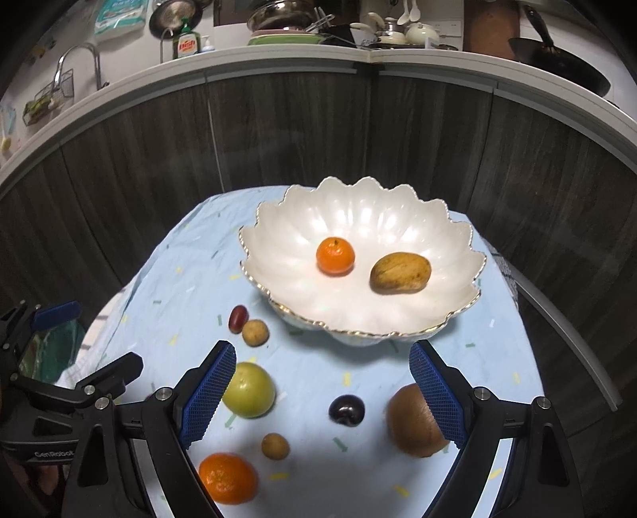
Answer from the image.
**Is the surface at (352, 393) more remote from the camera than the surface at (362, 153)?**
No.

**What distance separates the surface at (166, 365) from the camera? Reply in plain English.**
The surface at (166, 365) sits 20.9 centimetres from the camera.

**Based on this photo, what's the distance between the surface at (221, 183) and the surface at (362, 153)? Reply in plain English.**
A straight line from the surface at (221, 183) to the surface at (362, 153) would be 42.0 centimetres long.

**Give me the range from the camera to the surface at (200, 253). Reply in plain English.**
Looking through the camera, the surface at (200, 253) is about 33.7 centimetres away.

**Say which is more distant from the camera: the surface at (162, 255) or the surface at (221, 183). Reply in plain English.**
Between the surface at (162, 255) and the surface at (221, 183), the more distant from the lens is the surface at (221, 183).

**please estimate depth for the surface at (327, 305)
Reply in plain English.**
From where the picture was taken, the surface at (327, 305) is about 26.8 centimetres away.

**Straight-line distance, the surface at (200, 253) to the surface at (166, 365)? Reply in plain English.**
Measured point to point, the surface at (200, 253) and the surface at (166, 365) are 18.2 centimetres apart.

